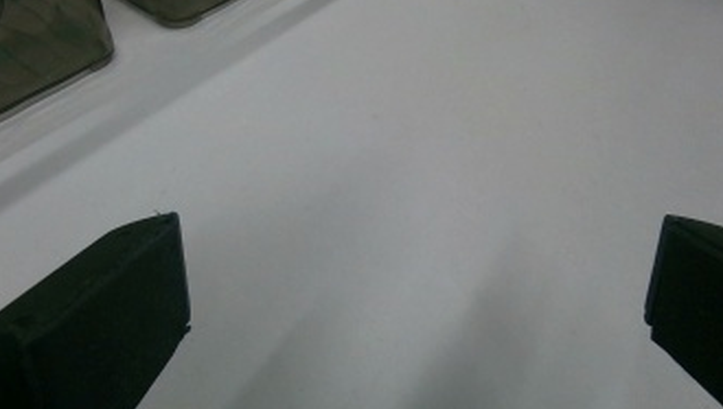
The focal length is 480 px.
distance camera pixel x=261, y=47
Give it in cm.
approximately 20.1 centimetres
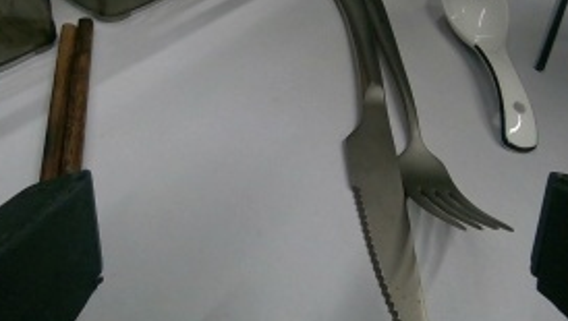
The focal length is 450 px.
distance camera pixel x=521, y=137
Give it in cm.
approximately 20.6 centimetres
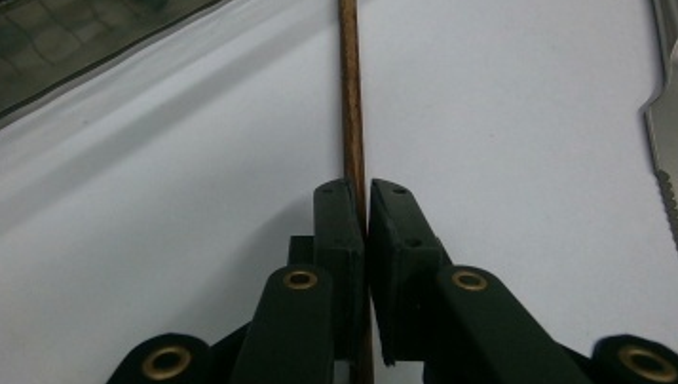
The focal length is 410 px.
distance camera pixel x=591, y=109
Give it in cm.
approximately 14.4 centimetres
